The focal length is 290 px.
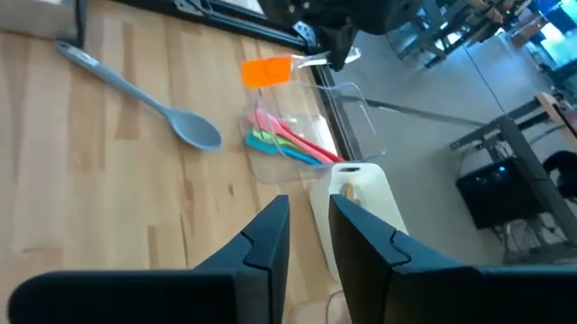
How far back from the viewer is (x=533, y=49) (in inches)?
194.83

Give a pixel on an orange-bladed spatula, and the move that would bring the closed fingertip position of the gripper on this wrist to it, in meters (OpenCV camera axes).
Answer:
(268, 70), offset (-0.030, -0.113, 0.201)

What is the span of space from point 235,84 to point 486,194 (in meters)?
2.616

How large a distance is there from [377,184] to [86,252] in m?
0.476

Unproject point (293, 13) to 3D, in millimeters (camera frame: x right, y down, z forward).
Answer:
(6, -136, 271)

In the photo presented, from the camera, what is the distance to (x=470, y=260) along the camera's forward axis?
2.218m

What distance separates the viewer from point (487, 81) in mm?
4271

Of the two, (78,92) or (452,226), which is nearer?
(78,92)

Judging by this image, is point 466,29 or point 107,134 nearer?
point 107,134

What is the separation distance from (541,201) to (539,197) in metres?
0.028

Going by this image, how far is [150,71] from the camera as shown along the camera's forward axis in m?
0.490

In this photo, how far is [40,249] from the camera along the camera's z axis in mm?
314

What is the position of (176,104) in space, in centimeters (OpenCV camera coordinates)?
(-18.4, -9.3, 48.8)

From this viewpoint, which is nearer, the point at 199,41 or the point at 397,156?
the point at 199,41

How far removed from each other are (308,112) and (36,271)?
20.60 inches

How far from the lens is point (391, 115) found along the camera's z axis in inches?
102.02

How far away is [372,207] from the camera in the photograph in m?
0.576

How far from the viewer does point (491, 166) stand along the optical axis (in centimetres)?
248.2
